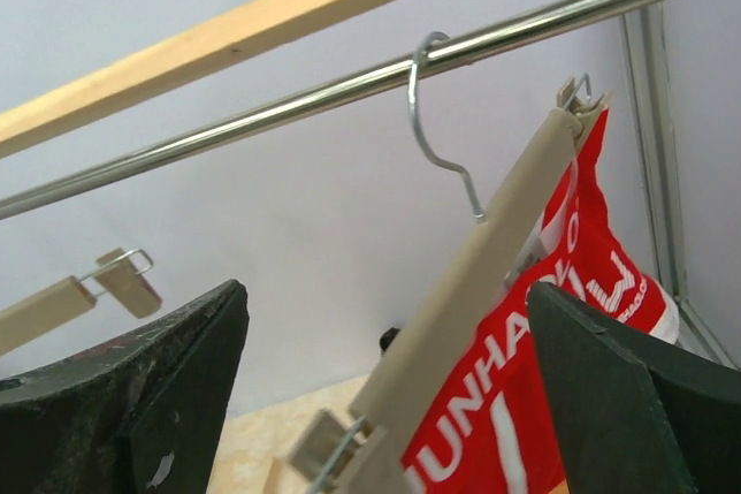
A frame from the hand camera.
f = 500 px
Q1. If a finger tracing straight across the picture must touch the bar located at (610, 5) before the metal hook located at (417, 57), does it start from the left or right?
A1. Right

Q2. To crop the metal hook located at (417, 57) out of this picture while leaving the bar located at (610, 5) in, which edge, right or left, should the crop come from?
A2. Left

